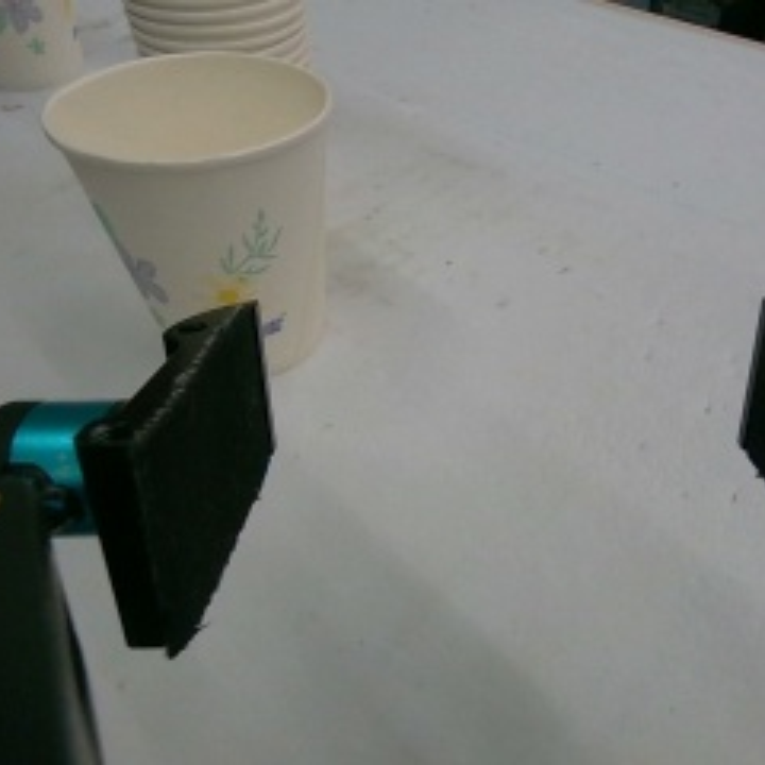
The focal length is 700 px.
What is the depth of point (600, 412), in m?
0.214
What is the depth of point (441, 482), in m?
0.195
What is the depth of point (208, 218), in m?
0.173
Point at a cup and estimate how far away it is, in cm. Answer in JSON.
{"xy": [186, 135], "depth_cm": 20.8}
